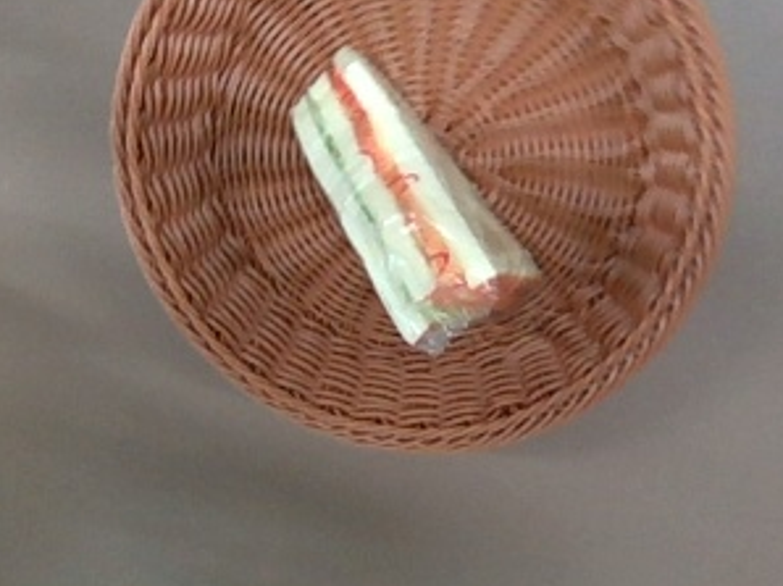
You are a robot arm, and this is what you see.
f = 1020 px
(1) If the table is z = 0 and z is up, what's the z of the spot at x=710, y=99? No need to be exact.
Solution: It's 6 cm up.
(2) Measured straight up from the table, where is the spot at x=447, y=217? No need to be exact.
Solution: Its height is 11 cm.
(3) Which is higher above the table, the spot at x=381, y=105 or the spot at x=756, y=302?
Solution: The spot at x=381, y=105 is higher.
